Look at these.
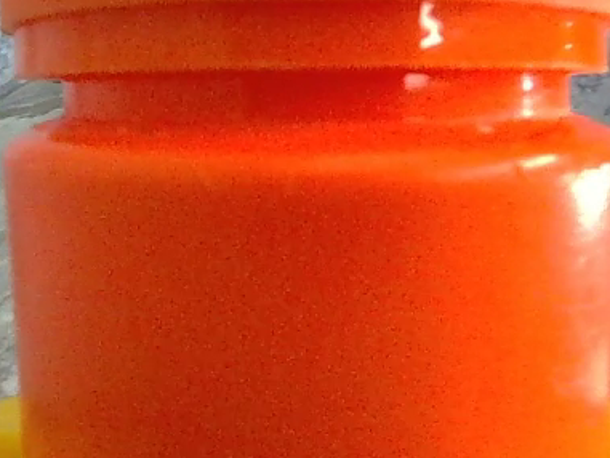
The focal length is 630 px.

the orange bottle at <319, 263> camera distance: 0.045 m
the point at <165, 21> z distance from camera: 0.045 m
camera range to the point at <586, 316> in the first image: 0.051 m
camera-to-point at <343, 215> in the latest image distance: 0.044 m
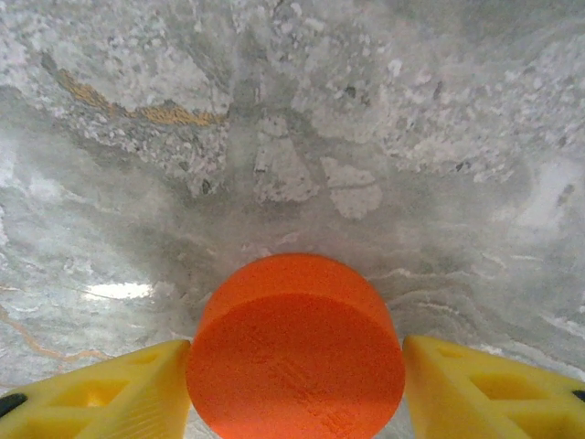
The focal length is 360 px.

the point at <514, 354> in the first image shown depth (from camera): 0.048 m
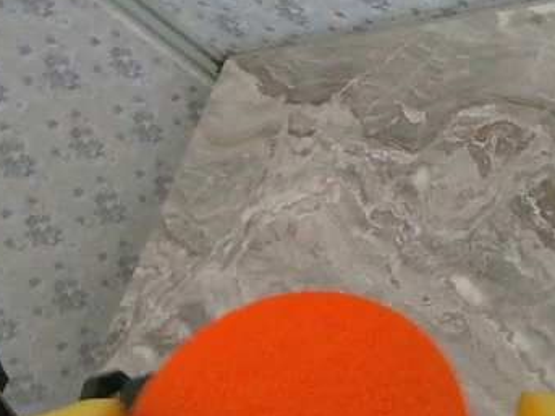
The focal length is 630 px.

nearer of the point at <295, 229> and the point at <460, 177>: The point at <460, 177>
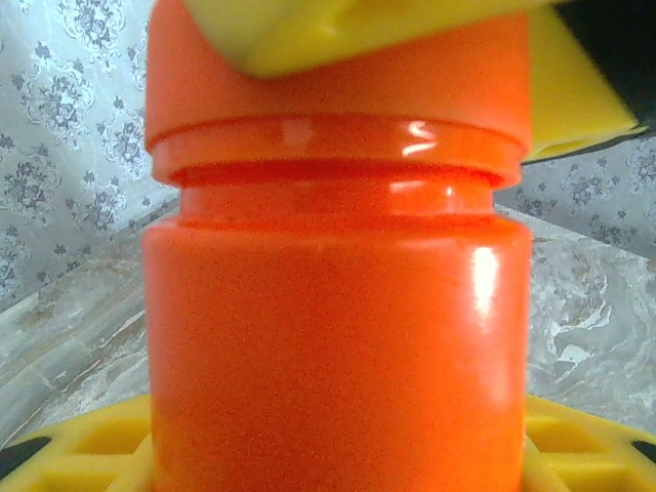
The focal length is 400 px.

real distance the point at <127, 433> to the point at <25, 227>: 0.434 m
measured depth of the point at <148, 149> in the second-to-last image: 0.843 m
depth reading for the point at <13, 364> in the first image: 0.429 m
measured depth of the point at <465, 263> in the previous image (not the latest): 0.461 m
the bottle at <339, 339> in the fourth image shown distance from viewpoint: 0.045 m
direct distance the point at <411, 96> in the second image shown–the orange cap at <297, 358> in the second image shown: 0.063 m
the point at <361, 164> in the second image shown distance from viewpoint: 0.082 m
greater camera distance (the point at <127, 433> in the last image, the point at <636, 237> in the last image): The point at <636, 237> in the last image
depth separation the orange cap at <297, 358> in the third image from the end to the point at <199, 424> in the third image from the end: 0.031 m
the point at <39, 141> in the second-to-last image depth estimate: 0.748 m
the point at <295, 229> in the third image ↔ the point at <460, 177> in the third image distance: 0.173 m
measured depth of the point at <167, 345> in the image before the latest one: 0.659 m
